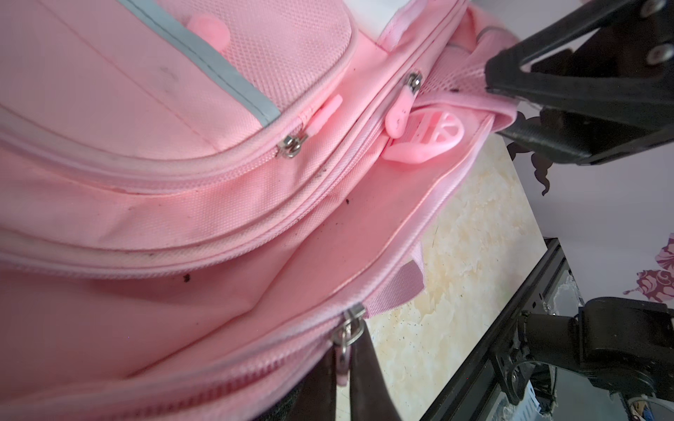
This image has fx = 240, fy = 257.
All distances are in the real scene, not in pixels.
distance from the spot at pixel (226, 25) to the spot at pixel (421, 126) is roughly 4.2 inches
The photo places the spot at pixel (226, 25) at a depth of 4.2 inches.
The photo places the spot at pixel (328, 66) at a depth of 4.9 inches.
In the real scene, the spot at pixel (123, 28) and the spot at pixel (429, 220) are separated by 5.9 inches, point to point.
